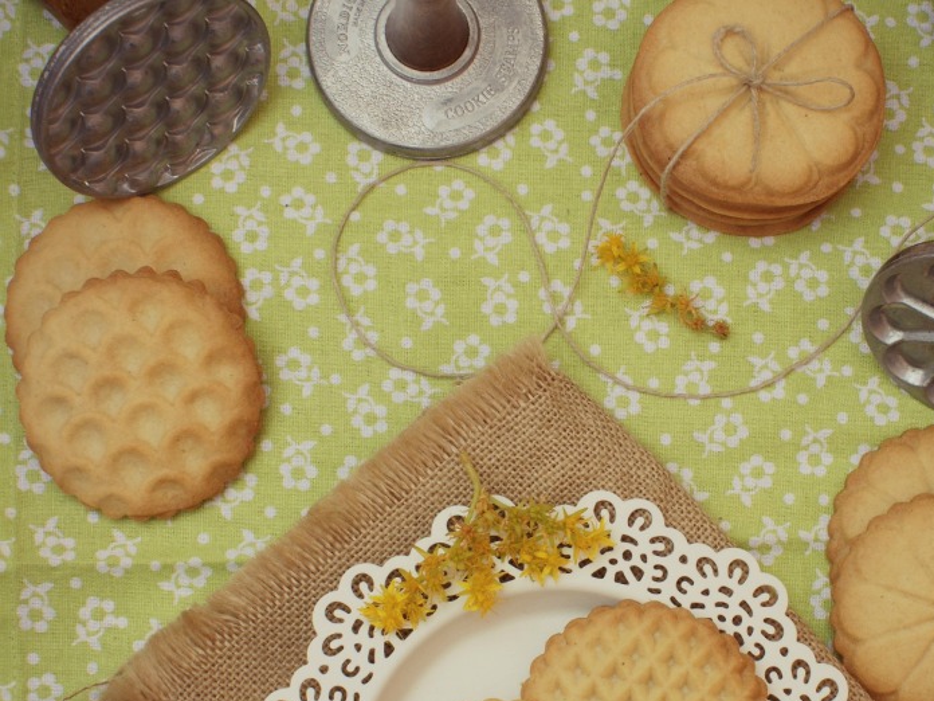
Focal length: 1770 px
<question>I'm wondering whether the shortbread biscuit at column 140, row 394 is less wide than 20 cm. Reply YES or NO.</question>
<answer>YES</answer>
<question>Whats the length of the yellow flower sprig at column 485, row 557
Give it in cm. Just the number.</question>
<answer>8</answer>
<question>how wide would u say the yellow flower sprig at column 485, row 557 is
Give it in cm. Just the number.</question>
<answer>4</answer>
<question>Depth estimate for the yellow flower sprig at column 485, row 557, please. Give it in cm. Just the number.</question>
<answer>53</answer>
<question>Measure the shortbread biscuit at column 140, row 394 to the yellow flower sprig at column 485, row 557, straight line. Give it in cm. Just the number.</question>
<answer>12</answer>
